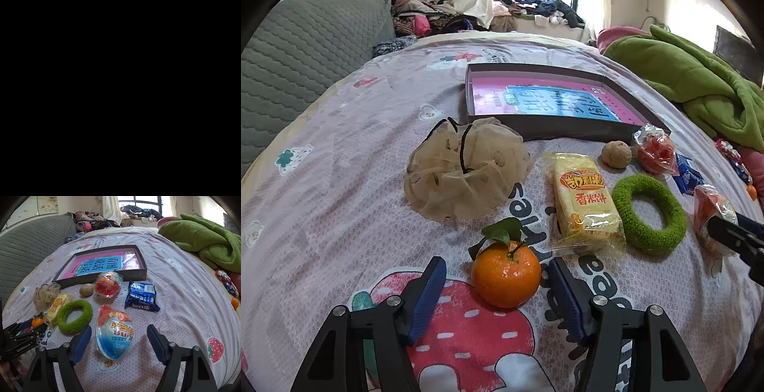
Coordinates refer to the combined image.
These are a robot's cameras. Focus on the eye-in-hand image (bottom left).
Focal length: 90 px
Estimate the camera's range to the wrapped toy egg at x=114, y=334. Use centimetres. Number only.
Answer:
9.7
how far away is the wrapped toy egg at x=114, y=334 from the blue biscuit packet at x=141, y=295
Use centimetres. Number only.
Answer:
10.0
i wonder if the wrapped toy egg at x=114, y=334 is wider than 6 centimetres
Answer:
No
